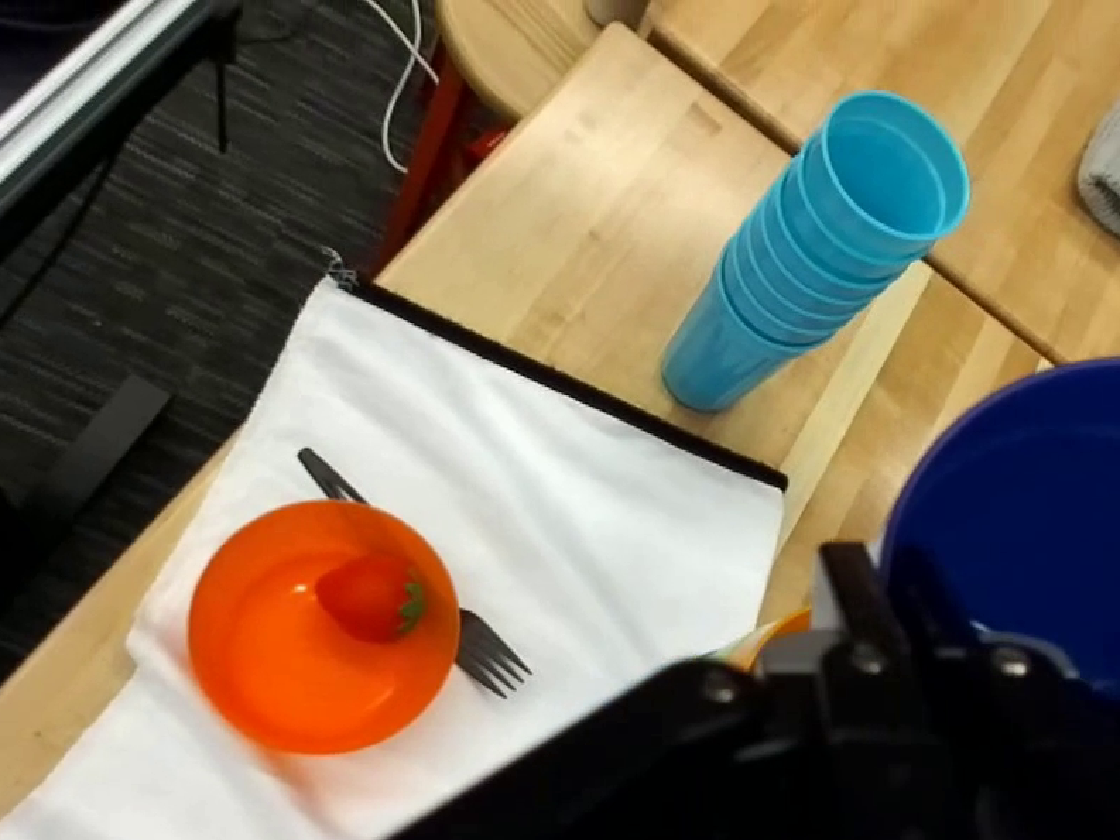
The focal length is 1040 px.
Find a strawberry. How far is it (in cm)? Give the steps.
Location: (363, 596)
Endpoints: (334, 619), (417, 578)
Size in the image = √((417 − 334)² + (619 − 578)²) = 93 px
True size ≈ 4.2 cm
Distance from the camera = focal length × true size ÷ size in the image = 1040 × 4.2 ÷ 93 = 47.0 cm
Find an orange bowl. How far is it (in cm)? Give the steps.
Location: (271, 671)
Endpoints: (229, 721), (416, 535)
Size in the image = √((416 − 229)² + (721 − 535)²) = 264 px
True size ≈ 11.9 cm
Distance from the camera = focal length × true size ÷ size in the image = 1040 × 11.9 ÷ 264 = 46.9 cm
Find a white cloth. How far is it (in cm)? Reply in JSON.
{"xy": [610, 508], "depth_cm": 59.8}
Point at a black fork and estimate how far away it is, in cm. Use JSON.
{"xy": [485, 650], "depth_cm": 54.4}
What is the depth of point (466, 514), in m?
0.565
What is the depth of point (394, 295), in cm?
57.2
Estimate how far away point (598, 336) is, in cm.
63.3
